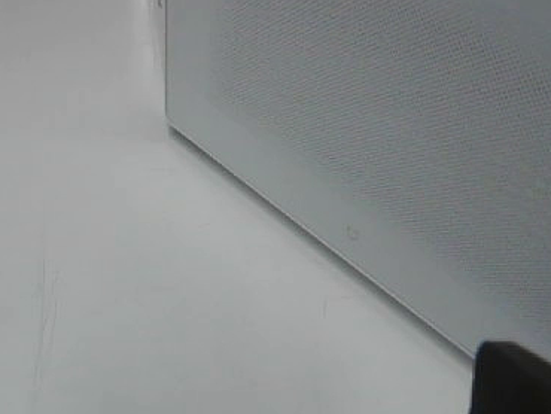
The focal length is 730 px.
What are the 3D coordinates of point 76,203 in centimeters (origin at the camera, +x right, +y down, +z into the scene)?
(-13.7, -0.3, 49.8)

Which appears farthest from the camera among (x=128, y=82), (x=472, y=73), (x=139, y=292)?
(x=128, y=82)

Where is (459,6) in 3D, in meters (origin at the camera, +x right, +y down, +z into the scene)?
(0.076, -0.084, 0.322)

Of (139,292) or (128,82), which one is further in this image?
(128,82)

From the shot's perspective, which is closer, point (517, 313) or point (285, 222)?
point (517, 313)

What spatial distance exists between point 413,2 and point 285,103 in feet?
0.382

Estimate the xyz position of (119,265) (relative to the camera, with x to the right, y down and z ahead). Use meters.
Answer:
(-0.100, 0.038, 0.464)

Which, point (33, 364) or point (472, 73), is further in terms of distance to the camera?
point (33, 364)

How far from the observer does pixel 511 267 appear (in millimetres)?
372

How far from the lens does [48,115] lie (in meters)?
0.557

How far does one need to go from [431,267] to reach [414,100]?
0.329 ft

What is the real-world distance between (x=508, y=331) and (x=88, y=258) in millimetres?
253

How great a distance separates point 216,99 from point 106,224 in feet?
0.367

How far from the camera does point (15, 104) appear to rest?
562 millimetres

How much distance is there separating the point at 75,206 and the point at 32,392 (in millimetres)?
143

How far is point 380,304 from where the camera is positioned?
46.3 centimetres

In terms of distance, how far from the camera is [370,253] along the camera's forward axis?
45.2 cm

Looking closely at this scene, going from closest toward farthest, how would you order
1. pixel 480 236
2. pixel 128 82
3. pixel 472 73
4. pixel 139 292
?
pixel 472 73 → pixel 480 236 → pixel 139 292 → pixel 128 82

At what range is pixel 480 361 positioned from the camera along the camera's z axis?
0.121 meters

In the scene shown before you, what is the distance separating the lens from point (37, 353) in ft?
1.366

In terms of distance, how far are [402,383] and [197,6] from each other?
0.255m

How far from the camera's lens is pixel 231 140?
1.634 feet

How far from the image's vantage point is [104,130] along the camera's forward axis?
55.1cm
